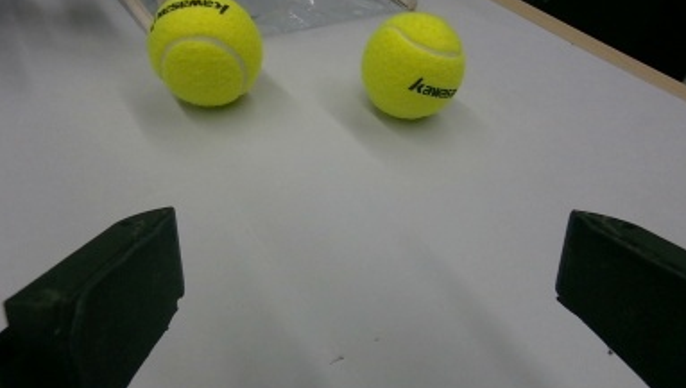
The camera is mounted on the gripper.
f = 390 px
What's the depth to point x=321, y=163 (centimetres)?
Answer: The camera is 23.3 centimetres from point x=321, y=163.
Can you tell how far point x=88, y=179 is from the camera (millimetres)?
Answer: It's roughly 202 millimetres from the lens.
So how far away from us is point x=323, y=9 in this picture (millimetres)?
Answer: I'd say 372 millimetres.
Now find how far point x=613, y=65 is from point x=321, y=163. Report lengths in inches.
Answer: It comes to 12.7 inches.
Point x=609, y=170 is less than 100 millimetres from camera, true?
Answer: No
